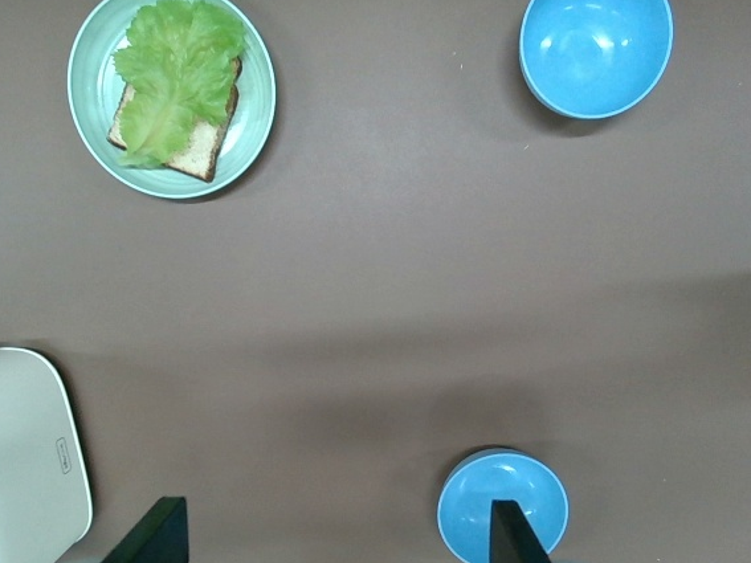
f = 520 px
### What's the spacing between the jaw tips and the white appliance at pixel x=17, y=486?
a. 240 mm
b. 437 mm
b. 437 mm

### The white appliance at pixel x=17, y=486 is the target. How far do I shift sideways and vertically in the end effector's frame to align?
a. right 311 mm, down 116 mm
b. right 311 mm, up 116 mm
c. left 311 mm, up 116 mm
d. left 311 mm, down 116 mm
d. left 311 mm, down 116 mm

